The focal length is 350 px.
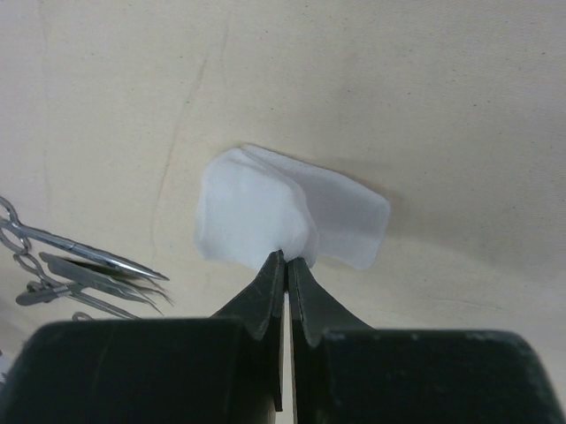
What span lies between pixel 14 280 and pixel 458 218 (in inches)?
14.16

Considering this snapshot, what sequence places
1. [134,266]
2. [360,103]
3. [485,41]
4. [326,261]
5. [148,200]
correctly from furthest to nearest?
[134,266], [148,200], [326,261], [360,103], [485,41]

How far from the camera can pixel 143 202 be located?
0.652 ft

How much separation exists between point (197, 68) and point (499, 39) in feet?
0.363

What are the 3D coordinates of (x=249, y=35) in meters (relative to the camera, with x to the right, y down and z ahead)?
(-0.015, -0.069, 0.131)

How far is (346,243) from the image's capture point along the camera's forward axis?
164 mm

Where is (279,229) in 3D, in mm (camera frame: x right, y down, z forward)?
(-4, 5, 152)

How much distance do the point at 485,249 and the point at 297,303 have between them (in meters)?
0.097

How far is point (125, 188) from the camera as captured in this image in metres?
0.198

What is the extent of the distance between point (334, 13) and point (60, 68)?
0.138m

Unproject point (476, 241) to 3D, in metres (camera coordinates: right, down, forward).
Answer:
(0.077, 0.010, 0.144)

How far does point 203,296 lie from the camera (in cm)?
22.7

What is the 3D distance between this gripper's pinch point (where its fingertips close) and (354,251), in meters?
0.036

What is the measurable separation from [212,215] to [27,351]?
150 mm

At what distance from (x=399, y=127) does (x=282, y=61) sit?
0.051 meters

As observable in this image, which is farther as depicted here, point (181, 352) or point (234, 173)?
point (234, 173)

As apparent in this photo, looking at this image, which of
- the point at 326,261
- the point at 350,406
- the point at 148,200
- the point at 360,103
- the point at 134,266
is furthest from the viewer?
the point at 134,266

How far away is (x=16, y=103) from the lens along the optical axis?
0.630 feet

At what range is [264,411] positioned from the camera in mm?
66

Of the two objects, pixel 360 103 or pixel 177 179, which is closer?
pixel 360 103

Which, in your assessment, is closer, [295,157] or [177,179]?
[295,157]

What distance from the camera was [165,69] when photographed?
150 mm

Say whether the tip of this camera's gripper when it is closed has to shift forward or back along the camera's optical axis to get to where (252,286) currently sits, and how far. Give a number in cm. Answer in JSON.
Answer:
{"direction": "back", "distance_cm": 4.6}

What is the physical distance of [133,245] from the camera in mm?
223

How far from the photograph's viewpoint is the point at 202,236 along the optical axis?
19.2cm

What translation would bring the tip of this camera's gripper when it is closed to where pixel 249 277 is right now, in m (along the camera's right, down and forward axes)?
(-0.022, 0.017, 0.054)

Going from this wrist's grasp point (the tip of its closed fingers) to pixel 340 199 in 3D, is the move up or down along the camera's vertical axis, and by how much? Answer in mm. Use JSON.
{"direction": "up", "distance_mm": 26}
